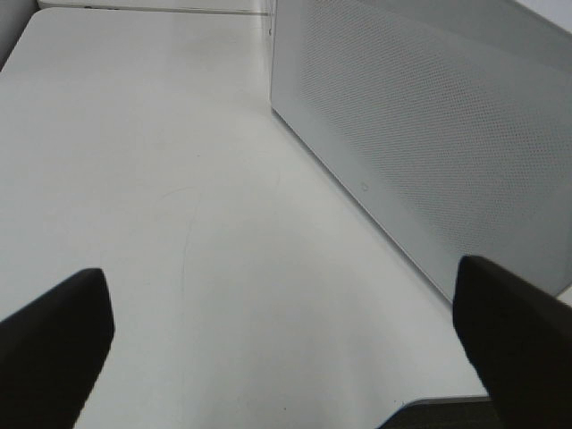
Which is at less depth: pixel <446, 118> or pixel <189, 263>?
Pixel <446, 118>
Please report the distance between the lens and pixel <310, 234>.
About 17.1 inches
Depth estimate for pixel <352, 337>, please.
About 14.5 inches
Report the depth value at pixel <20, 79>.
About 22.2 inches
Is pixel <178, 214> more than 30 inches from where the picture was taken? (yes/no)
No
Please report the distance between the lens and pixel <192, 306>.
About 14.8 inches
